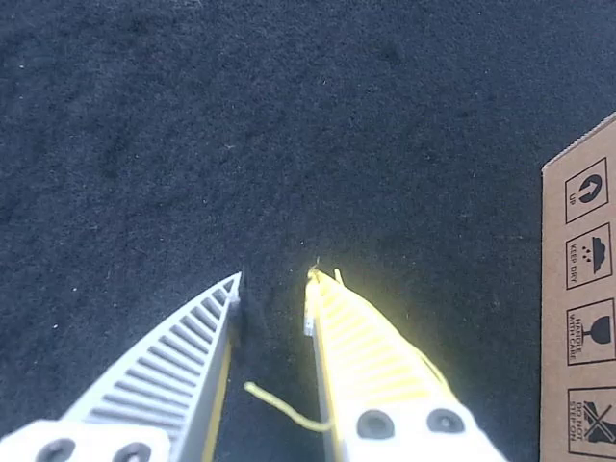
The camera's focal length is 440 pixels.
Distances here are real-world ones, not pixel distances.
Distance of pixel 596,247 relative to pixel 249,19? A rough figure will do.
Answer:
Approx. 196 millimeters.
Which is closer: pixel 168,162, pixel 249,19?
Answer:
Pixel 168,162.
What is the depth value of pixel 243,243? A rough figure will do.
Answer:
Approx. 187 millimeters.
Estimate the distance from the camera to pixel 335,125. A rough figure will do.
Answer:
Approx. 217 millimeters.
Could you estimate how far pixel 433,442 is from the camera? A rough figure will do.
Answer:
Approx. 71 millimeters.
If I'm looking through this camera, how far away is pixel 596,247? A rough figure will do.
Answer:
Approx. 180 millimeters.
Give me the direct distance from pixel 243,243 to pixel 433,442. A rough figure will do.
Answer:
Approx. 126 millimeters.
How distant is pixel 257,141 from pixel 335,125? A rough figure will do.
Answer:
Approx. 41 millimeters.
